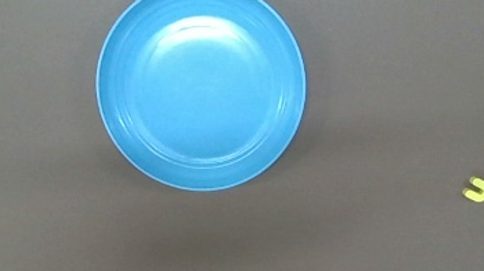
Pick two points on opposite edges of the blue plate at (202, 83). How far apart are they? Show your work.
True size ≈ 19.8 cm
Opposite edges: (96, 85), (306, 85)
Apparent size = 306 - 96 = 210 px
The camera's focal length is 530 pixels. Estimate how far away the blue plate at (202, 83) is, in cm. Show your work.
Depth = focal length × true size / apparent size = 530 × 19.8 / 210 = 50.0 cm
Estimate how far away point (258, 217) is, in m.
0.564
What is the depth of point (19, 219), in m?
0.558
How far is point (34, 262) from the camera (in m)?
0.573
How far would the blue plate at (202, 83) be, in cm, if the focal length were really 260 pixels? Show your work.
Depth = focal length × true size / apparent size = 260 × 19.8 / 210 = 24.5 cm
